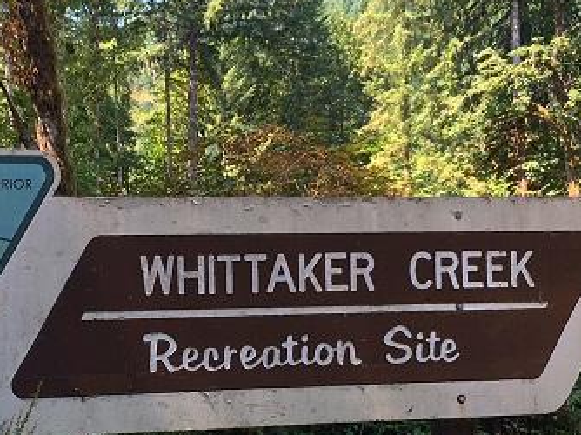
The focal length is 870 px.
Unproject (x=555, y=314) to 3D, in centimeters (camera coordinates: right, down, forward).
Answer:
(108, 40, 369)

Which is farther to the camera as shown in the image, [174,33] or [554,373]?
[174,33]

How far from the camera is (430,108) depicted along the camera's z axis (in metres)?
35.7

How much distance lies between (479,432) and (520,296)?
5.25 ft

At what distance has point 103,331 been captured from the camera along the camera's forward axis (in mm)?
3182

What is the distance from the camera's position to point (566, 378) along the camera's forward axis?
12.1ft

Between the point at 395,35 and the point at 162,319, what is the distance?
1449 inches

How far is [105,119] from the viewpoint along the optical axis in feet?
121

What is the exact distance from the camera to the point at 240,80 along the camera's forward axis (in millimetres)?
40156

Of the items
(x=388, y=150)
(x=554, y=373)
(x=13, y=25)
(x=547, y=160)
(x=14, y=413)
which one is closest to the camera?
(x=14, y=413)

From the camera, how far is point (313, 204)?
11.3 ft

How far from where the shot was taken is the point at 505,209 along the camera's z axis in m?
3.67

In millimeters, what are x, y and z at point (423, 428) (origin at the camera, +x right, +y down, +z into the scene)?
(729, 1166, 4828)

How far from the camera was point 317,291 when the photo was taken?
135 inches

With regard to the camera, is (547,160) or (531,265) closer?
(531,265)

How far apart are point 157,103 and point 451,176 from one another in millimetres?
25375

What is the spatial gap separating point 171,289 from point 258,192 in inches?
282

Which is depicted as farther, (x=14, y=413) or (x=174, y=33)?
(x=174, y=33)

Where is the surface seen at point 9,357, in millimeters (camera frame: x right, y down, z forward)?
(-1021, 508, 3055)

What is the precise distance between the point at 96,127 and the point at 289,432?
2891 cm

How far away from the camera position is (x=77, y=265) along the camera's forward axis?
10.4ft

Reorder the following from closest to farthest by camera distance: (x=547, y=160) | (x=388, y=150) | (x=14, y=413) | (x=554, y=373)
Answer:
1. (x=14, y=413)
2. (x=554, y=373)
3. (x=547, y=160)
4. (x=388, y=150)

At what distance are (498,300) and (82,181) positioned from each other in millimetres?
21649
